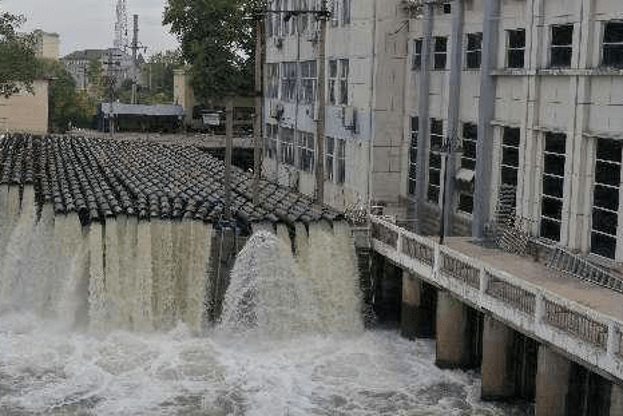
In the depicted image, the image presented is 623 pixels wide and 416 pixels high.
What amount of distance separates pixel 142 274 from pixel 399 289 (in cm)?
781

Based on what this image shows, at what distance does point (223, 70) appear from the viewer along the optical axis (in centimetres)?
6131

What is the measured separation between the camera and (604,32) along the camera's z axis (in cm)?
2114

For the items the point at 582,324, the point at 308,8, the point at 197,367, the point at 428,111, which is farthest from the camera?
the point at 308,8

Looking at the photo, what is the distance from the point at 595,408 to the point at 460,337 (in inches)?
181

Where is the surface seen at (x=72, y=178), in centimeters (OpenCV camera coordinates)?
(-883, -108, 3255)

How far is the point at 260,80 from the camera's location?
88.1ft

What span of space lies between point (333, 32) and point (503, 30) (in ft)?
32.1

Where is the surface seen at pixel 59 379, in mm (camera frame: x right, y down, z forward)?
(-5845, 3971, 20557)

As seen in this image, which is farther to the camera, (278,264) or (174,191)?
(174,191)

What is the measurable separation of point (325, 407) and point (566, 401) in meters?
4.96

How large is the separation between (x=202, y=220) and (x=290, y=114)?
16.2 meters

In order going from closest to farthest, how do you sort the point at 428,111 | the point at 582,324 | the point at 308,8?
the point at 582,324
the point at 428,111
the point at 308,8

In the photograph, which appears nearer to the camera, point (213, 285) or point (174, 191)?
point (213, 285)

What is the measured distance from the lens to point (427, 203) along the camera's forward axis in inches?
1141

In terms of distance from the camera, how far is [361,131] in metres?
31.1

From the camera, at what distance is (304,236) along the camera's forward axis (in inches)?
972

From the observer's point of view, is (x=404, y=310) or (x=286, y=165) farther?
(x=286, y=165)

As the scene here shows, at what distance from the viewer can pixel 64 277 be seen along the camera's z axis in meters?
24.4

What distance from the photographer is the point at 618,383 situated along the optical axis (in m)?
15.5

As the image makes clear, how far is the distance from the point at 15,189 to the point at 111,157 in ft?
43.4

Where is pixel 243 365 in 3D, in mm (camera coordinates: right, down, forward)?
(-1653, 3830, 21885)

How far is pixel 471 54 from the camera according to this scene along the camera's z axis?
88.0 feet
